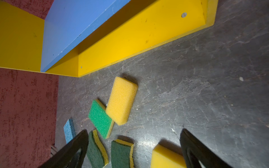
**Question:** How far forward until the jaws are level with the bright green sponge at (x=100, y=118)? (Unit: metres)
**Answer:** Still 0.163 metres.

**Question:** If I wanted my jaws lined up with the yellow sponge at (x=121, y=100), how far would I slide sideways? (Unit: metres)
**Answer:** 0.031 metres left or so.

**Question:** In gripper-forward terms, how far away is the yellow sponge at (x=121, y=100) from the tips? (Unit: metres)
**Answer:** 0.145 metres forward.

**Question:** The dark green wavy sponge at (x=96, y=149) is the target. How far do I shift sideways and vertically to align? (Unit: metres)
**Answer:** 0.121 metres left and 0.232 metres down, then it's aligned.

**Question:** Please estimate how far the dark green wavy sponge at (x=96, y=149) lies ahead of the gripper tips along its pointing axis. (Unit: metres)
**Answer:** 0.119 metres in the pointing direction.

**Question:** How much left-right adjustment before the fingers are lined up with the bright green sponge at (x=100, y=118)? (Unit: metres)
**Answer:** Maybe 0.107 metres left.

